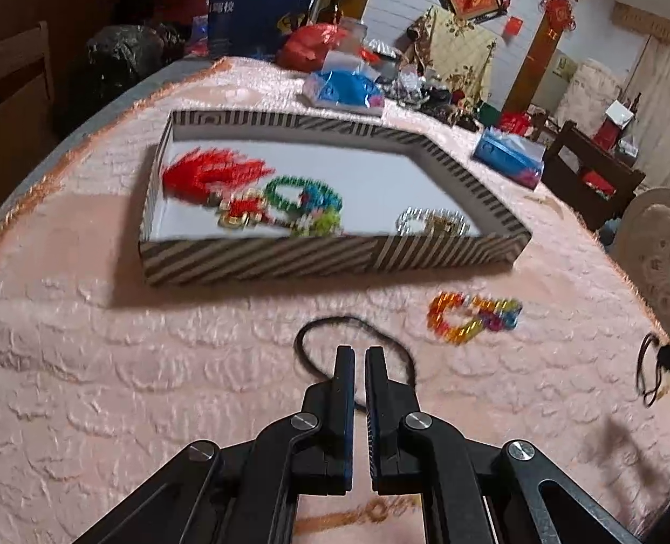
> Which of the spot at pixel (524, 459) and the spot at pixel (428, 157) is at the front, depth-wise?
spot at pixel (524, 459)
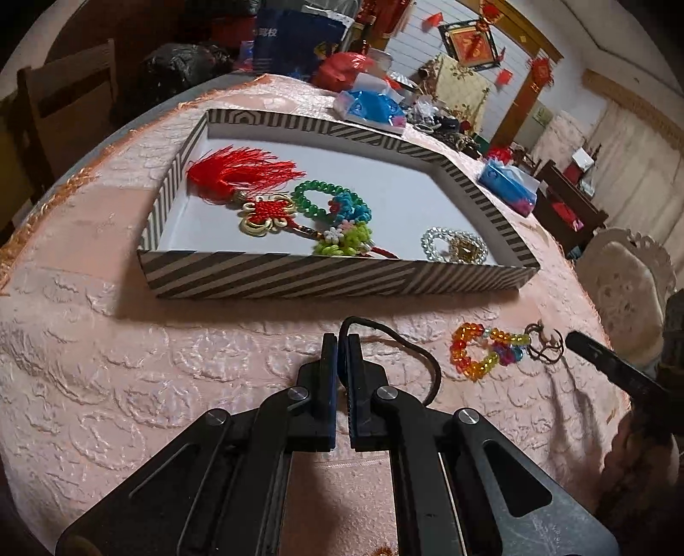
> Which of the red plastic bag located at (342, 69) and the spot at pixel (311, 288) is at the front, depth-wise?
spot at pixel (311, 288)
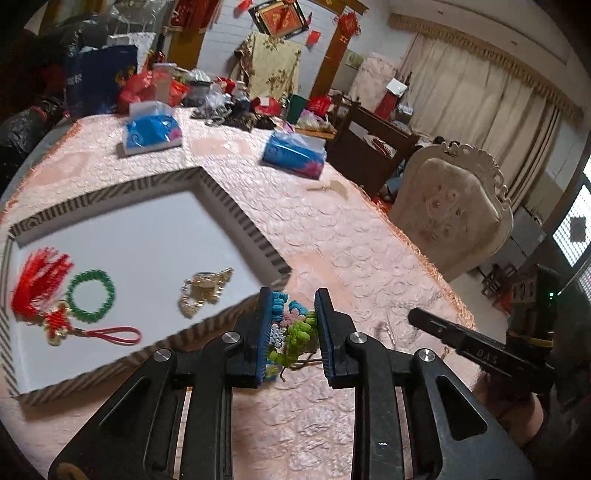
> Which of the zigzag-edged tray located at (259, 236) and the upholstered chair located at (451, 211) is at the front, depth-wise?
zigzag-edged tray
